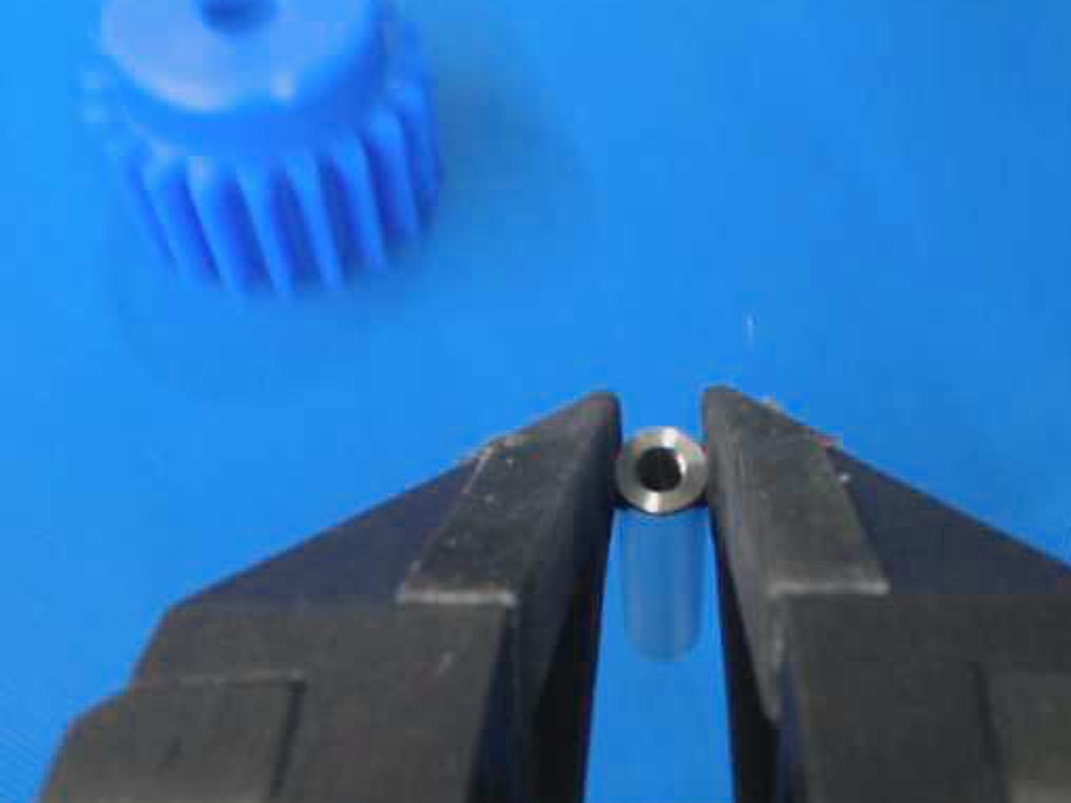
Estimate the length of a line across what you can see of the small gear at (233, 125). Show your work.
Actual size ≈ 6.1 cm
Endpoints: (119, 178), (414, 42)
Size in the image = √((414 − 119)² + (178 − 42)²) = 325 px
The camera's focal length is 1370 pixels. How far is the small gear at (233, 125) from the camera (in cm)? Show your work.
Distance from the camera = focal length × actual size ÷ size in the image = 1370 × 6.1 ÷ 325 = 25.7 cm
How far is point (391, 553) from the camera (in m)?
0.09
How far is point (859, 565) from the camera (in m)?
0.09
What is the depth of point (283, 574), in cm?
8.9
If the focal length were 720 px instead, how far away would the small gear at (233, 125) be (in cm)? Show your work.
Distance from the camera = focal length × actual size ÷ size in the image = 720 × 6.1 ÷ 325 = 13.5 cm
